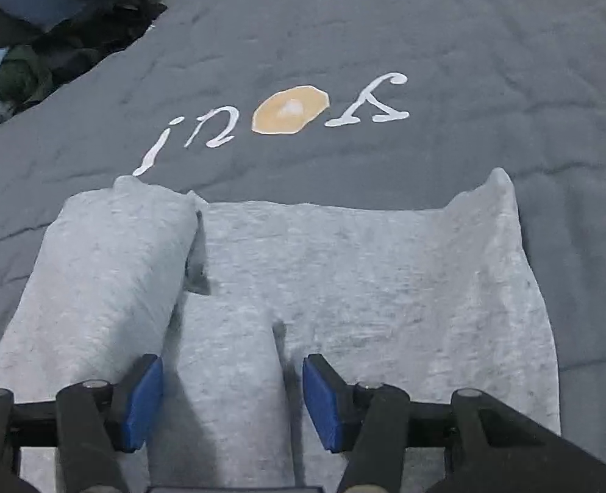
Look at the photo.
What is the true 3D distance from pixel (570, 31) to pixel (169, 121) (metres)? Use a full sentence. The direct distance between pixel (570, 31) and pixel (169, 121) works out to 0.346 metres.
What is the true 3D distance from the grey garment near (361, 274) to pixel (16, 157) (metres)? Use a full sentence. The direct distance between the grey garment near (361, 274) and pixel (16, 157) works out to 0.434 metres.
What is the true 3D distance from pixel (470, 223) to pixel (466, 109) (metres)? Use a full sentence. The direct distance between pixel (470, 223) and pixel (466, 109) works out to 0.115 metres.
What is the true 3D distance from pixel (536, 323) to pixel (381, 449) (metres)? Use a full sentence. The direct distance between pixel (536, 323) and pixel (381, 449) works out to 0.077 metres.
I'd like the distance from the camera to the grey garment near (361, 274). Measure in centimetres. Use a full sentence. In this image, the depth of the grey garment near (361, 274) is roughly 18.7 centimetres.
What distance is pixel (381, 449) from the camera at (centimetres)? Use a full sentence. The estimated depth of pixel (381, 449) from the camera is 7.4 centimetres.
